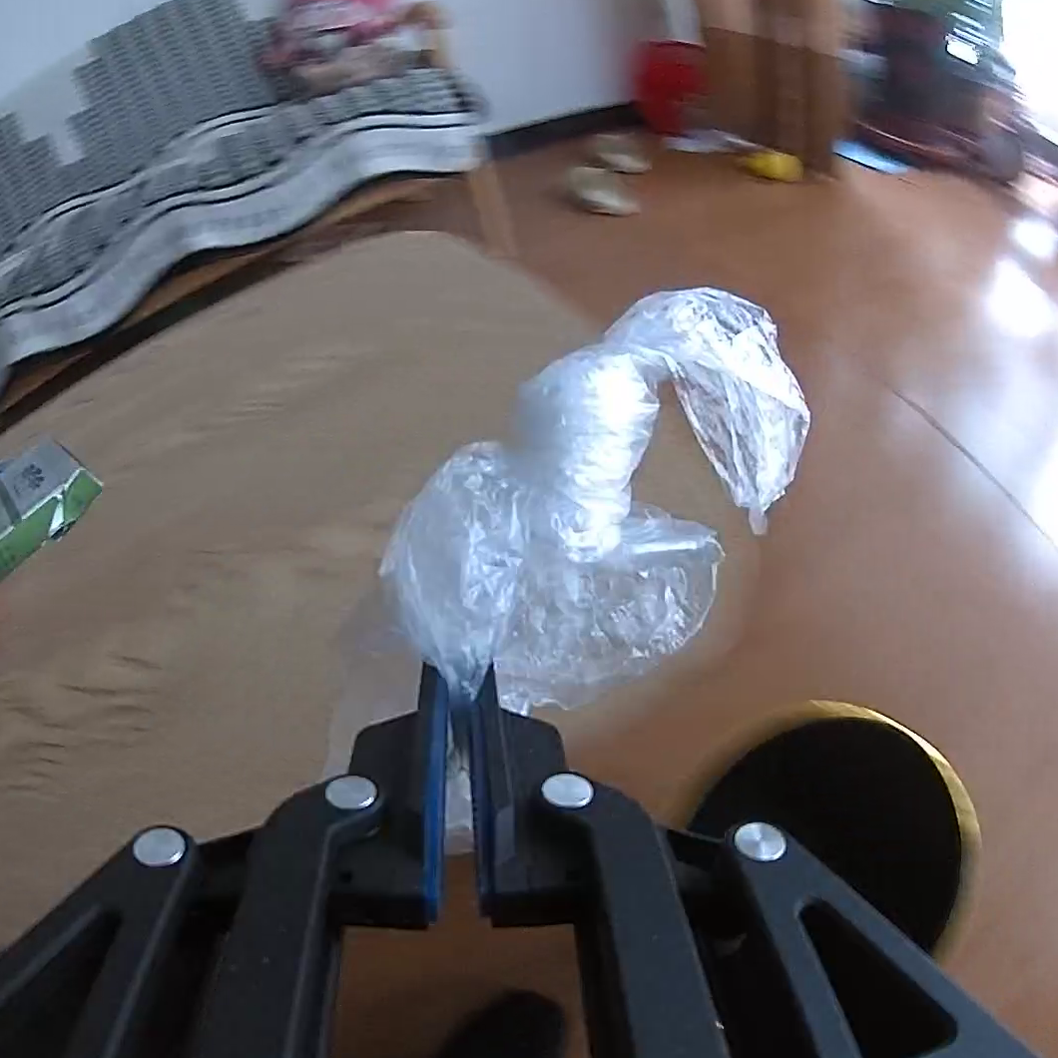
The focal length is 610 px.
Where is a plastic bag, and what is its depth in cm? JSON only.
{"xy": [528, 562], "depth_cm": 11.8}
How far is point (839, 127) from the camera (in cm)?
123.4
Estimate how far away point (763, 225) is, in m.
1.246
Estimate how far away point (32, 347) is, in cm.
97.7
